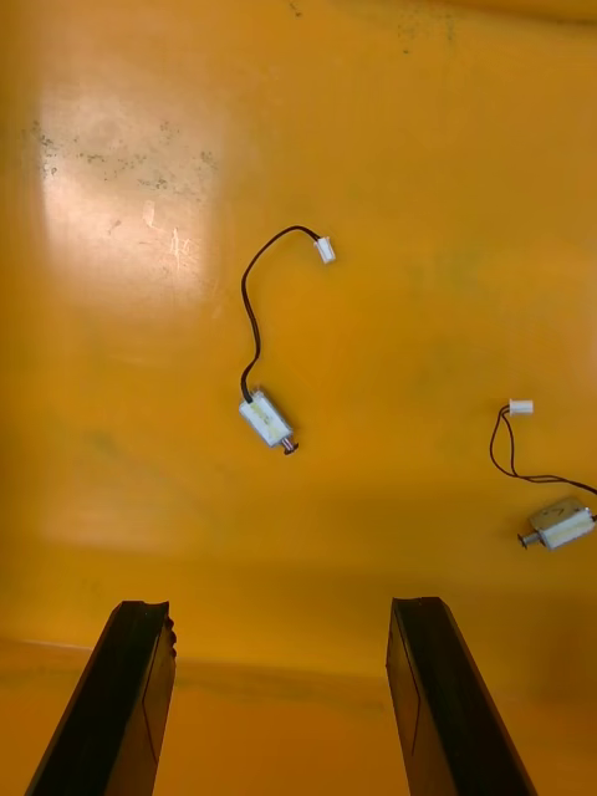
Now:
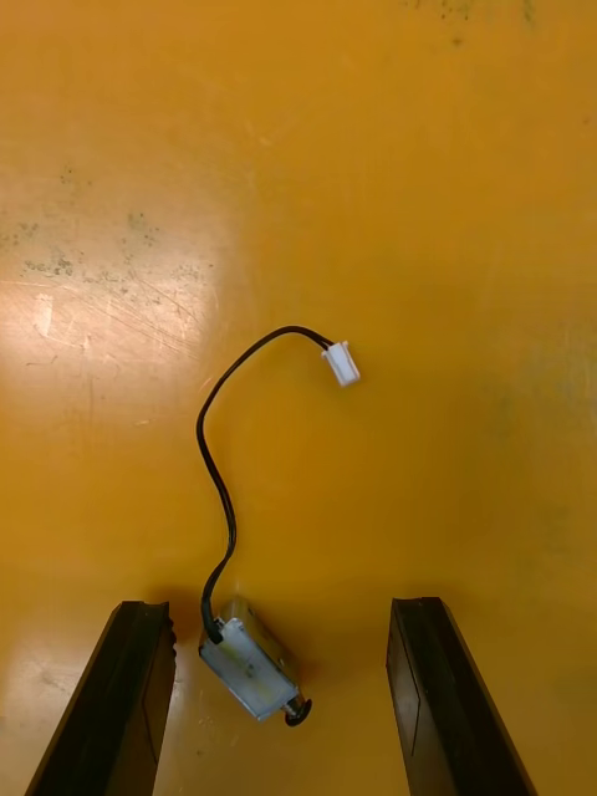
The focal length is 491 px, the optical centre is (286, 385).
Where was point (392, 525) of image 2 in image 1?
[350, 347]
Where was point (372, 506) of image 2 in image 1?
[339, 335]
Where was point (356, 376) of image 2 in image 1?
[333, 257]
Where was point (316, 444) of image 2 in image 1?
[308, 297]
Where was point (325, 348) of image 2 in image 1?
[316, 240]
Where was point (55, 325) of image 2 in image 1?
[157, 219]
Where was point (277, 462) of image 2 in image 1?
[286, 307]
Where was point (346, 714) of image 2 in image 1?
[318, 455]
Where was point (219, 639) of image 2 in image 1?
[250, 401]
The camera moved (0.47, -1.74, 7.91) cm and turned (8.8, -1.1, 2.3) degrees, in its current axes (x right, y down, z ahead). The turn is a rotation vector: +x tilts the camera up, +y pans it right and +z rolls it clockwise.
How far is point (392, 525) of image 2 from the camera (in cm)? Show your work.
In image 1: (350, 347)
Lens distortion: small
With the camera's turn undone = (350, 347) rotated by (-8.8, 1.1, -2.3) degrees = (360, 420)
Parallax in y = 420 - 525 = -105 px
Pixels from centre = 420 - 385 = 35 px
Depth = (focal length * move down - pixels from centre * move ahead) / parallax = (491 * (-1.74) - 35 * 7.91) / (-105) = (-854.34 - 276.85) / (-105) = -1131.19 / (-105) = 10.8 cm
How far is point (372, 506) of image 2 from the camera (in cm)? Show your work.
In image 1: (339, 335)
Lens distortion: small
With the camera's turn undone = (339, 335) rotated by (-8.8, 1.1, -2.3) degrees = (348, 408)
Parallax in y = 408 - 506 = -98 px
Pixels from centre = 408 - 385 = 23 px
Depth = (focal length * move down - pixels from centre * move ahead) / parallax = (491 * (-1.74) - 23 * 7.91) / (-98) = (-854.34 - 181.93) / (-98) = -1036.27 / (-98) = 10.6 cm
